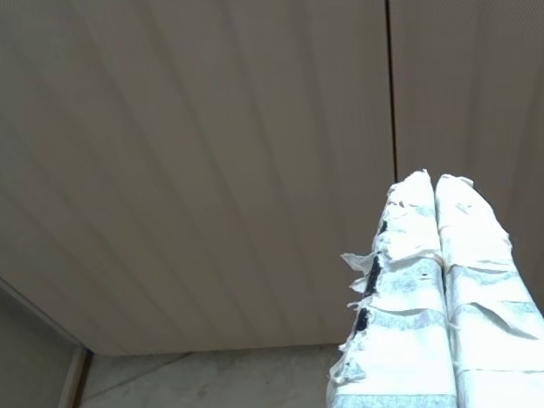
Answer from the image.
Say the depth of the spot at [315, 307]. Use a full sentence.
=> The distance between the lens and the spot at [315, 307] is 69 centimetres.
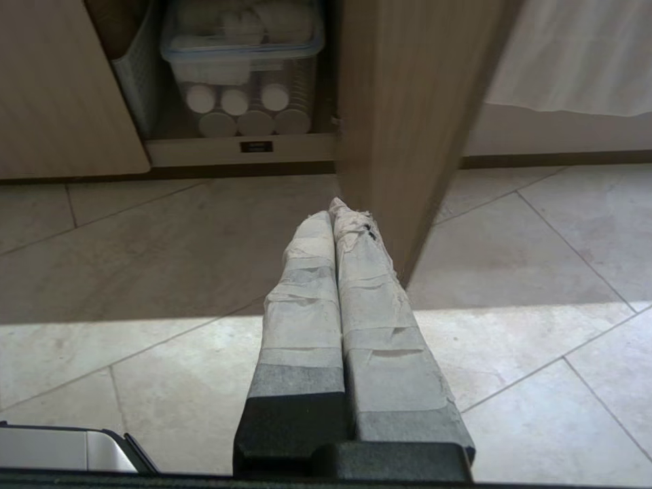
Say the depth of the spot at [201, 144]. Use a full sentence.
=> The distance between the lens and the spot at [201, 144] is 94 centimetres.
